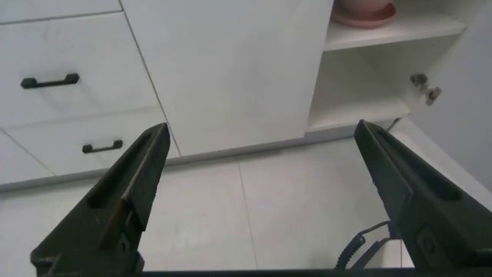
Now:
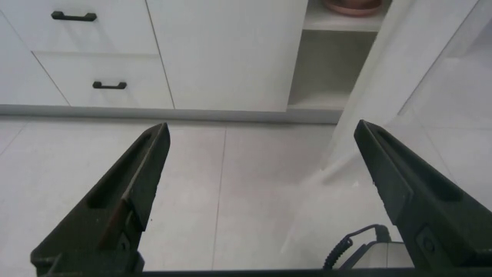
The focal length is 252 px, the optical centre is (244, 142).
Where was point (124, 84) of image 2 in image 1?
[120, 142]
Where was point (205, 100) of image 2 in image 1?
[215, 141]
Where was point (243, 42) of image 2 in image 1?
[256, 76]
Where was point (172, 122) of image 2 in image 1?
[178, 167]
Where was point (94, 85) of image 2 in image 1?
[84, 150]
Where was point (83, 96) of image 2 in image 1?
[71, 164]
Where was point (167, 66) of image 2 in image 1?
[169, 115]
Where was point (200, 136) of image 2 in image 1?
[213, 179]
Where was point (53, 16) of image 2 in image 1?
[23, 85]
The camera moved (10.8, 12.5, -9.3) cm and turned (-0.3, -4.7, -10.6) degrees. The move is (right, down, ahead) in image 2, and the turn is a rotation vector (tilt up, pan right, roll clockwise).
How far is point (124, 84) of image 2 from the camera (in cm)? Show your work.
In image 1: (120, 142)
Lens distortion: small
With the camera's turn undone = (120, 142) rotated by (0.3, 4.7, 10.6) degrees = (147, 121)
Parallax in y = 121 − 84 = 37 px
Pixels from centre = 121 − 142 = -21 px
Depth = (focal length × move down − pixels from centre × move ahead) / parallax = (252 × 12.5 − (-21) × (-9.3)) / 37 = (3150 − 195.3) / 37 = 2954.7 / 37 = 79.9 cm
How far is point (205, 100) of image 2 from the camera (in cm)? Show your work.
In image 1: (215, 141)
Lens distortion: small
With the camera's turn undone = (215, 141) rotated by (0.3, 4.7, 10.6) degrees = (236, 136)
Parallax in y = 136 − 100 = 36 px
Pixels from centre = 136 − 142 = -6 px
Depth = (focal length × move down − pixels from centre × move ahead) / parallax = (252 × 12.5 − (-6) × (-9.3)) / 36 = (3150 − 55.8) / 36 = 3094.2 / 36 = 85.9 cm
